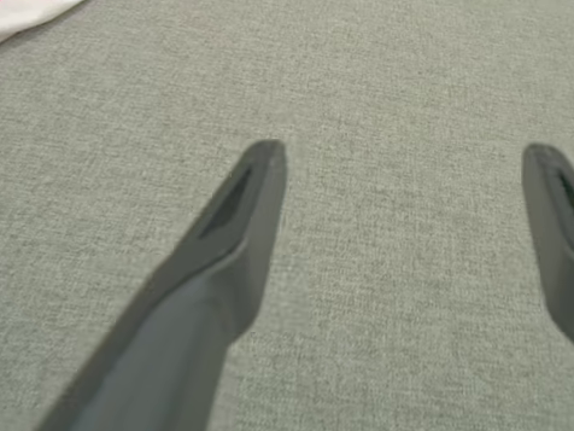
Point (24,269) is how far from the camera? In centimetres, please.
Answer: Approximately 21 centimetres
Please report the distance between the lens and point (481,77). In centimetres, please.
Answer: Approximately 28 centimetres
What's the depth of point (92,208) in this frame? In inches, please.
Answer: Approximately 9 inches
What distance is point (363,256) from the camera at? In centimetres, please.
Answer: Approximately 21 centimetres
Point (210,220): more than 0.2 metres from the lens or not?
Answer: No
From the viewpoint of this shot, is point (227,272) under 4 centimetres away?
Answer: No
